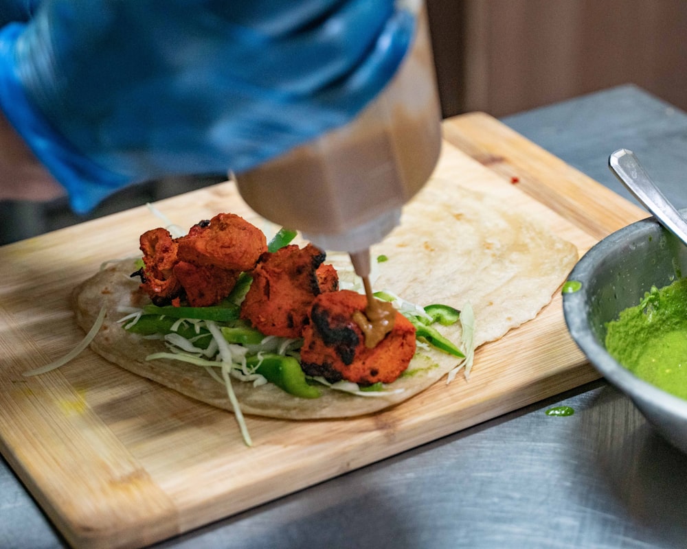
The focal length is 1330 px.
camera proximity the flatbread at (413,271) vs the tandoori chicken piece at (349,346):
the tandoori chicken piece
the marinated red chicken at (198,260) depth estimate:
62.7 cm
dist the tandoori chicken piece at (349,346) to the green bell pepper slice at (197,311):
8.3 cm
